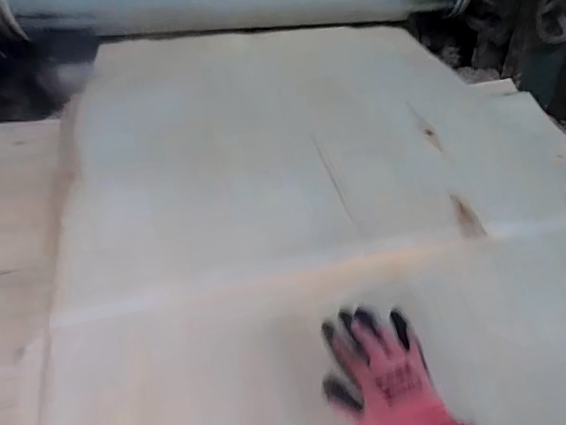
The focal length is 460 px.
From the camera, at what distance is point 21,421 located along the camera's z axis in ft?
1.709

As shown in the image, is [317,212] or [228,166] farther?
[228,166]

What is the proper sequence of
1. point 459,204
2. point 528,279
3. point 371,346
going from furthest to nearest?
point 459,204 → point 528,279 → point 371,346

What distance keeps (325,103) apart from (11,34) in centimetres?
73.2

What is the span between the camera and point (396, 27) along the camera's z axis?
124.2 centimetres

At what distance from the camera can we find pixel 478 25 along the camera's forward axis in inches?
55.00

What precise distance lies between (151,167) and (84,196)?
11.4 cm

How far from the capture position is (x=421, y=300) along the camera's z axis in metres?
0.600

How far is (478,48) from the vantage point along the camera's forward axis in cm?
141.7

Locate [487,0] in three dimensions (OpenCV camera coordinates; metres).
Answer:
(0.607, -0.623, 1.306)

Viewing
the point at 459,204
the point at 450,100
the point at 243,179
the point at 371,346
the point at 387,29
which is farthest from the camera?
the point at 387,29

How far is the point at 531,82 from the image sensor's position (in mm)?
1206

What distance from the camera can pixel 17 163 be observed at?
101.5 centimetres

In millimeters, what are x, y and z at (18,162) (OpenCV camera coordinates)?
(-509, -93, 1015)

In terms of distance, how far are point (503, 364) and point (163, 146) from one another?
66.3 centimetres

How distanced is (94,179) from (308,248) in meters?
0.351

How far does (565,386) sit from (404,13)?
3.468 feet

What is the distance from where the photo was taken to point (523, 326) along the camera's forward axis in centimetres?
54.6

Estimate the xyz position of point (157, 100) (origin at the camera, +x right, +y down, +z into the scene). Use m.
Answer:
(-0.244, -0.224, 1.008)

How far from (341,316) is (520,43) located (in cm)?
107.2

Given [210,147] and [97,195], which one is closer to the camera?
[97,195]

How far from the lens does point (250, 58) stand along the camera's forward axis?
120.4cm

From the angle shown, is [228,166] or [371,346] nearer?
[371,346]
